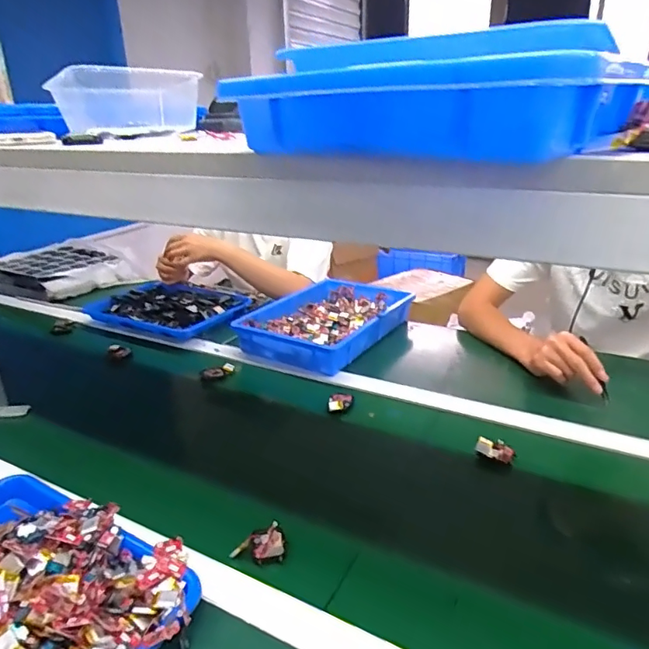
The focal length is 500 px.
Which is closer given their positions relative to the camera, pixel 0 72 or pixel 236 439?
pixel 0 72

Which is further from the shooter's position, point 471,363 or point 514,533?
point 471,363

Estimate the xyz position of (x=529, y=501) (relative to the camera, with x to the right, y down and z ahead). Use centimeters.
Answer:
(31.7, 27.4, 78.2)

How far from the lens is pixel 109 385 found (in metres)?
1.015

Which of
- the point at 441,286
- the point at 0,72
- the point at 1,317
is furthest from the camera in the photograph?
the point at 441,286

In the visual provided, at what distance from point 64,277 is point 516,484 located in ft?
3.734

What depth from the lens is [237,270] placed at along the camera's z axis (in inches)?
45.40

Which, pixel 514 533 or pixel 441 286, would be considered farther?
pixel 441 286

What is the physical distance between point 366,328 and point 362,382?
123 mm

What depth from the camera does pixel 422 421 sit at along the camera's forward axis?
0.798 m

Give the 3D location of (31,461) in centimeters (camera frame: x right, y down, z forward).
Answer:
(-51.4, 24.0, 88.4)

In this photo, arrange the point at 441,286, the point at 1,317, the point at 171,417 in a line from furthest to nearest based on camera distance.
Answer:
the point at 441,286 → the point at 1,317 → the point at 171,417

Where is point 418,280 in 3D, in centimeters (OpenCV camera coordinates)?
(48.2, -22.4, 257.6)

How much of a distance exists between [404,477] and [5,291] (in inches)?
44.10

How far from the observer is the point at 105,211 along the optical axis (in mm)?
490

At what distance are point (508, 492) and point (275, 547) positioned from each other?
417 mm

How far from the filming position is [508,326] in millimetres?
953

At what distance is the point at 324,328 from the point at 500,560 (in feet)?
1.667

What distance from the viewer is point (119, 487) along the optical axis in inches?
39.79

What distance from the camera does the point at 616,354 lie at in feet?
3.342

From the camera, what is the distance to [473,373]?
913mm

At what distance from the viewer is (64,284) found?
4.211 ft

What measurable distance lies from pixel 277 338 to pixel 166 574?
50.4cm
